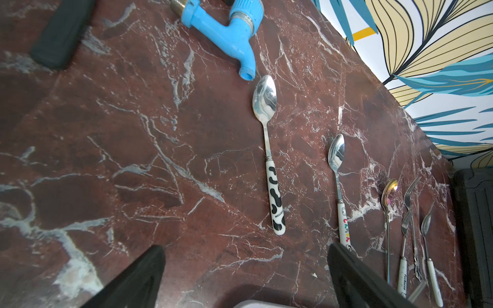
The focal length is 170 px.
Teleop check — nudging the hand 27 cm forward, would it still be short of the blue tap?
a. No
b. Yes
a
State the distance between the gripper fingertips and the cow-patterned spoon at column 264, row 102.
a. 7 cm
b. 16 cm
b
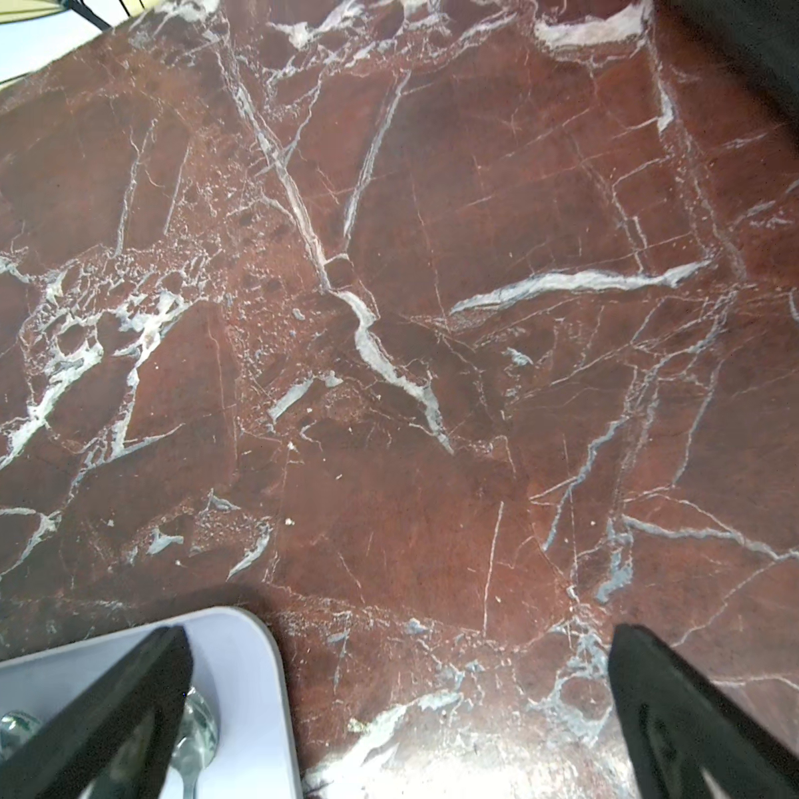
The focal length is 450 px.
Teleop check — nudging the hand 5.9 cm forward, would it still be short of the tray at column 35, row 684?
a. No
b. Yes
b
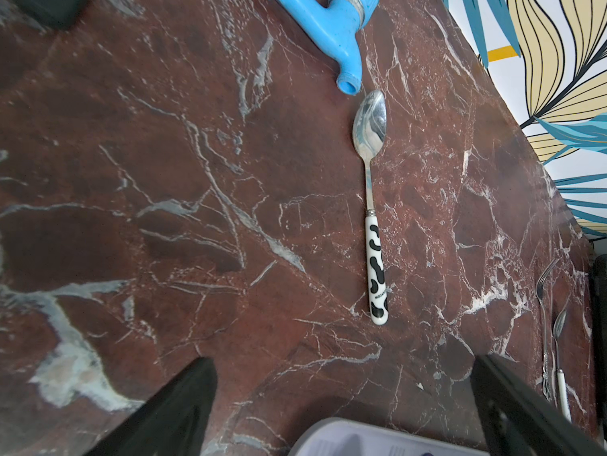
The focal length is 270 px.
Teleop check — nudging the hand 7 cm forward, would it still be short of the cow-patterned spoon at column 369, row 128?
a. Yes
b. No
a
